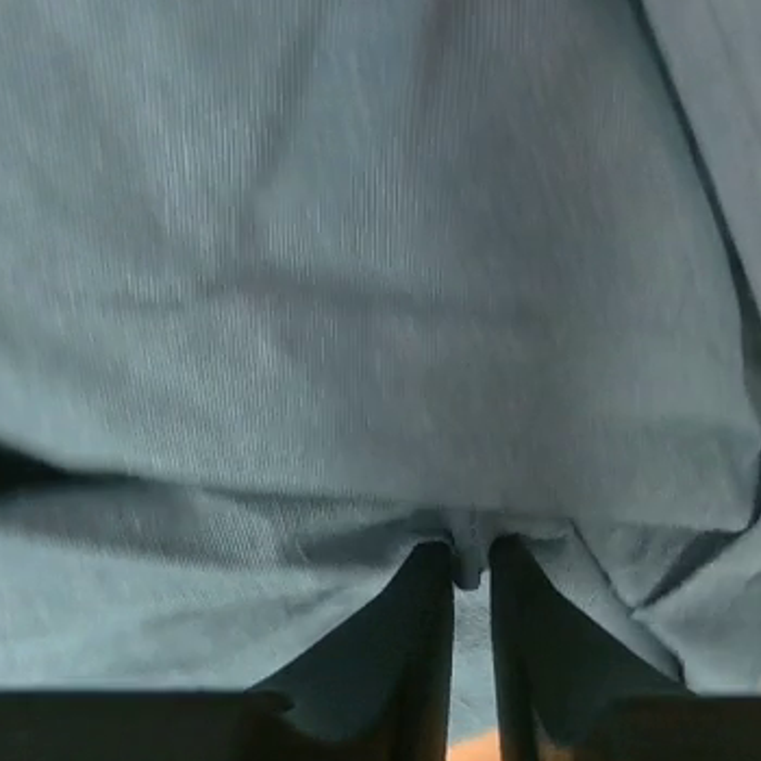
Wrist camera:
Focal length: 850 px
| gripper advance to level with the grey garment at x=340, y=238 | 0.01 m |
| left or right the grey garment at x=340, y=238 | Left |
